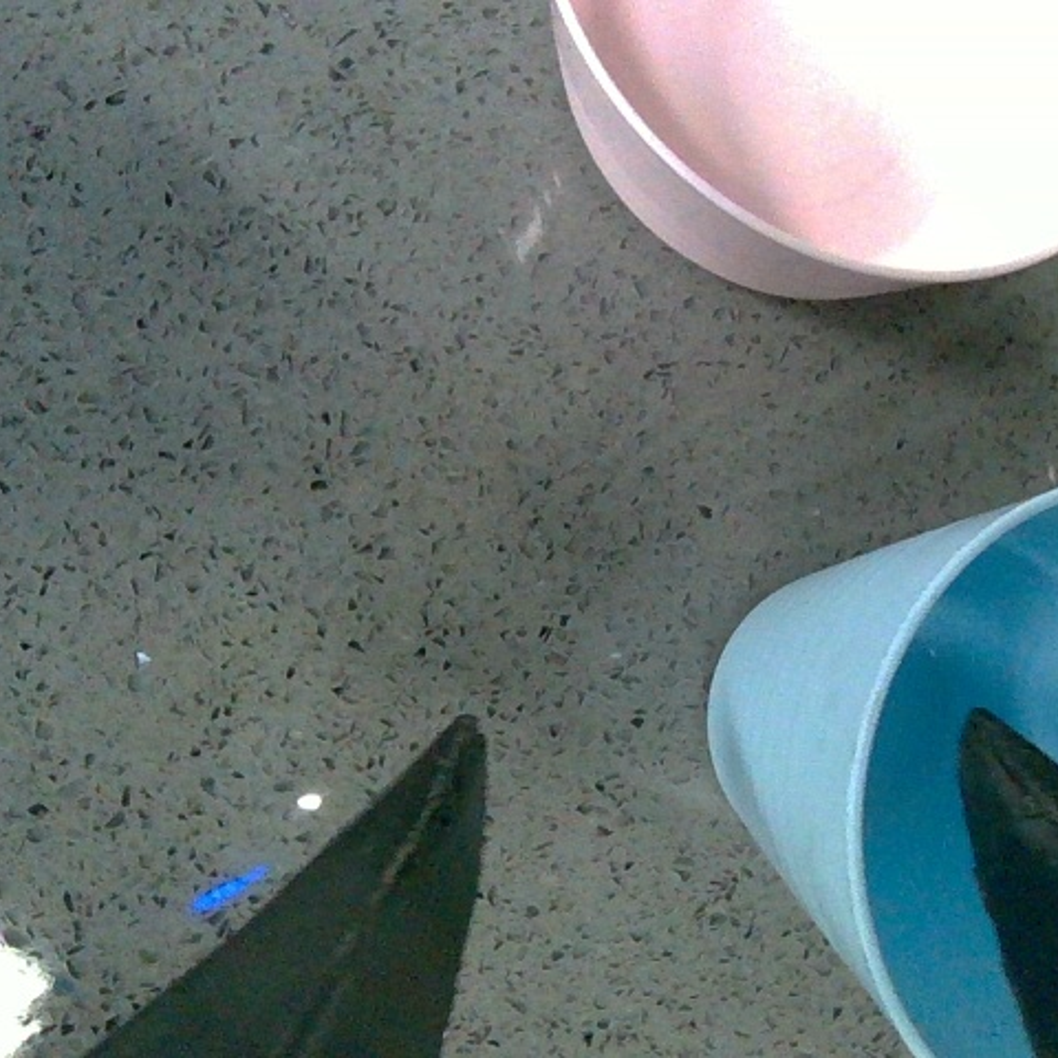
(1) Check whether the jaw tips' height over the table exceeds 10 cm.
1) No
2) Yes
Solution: 1)
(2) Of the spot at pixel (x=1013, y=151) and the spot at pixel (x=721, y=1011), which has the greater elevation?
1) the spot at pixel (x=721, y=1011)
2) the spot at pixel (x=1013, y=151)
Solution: 2)
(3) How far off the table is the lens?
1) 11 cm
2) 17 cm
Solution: 2)
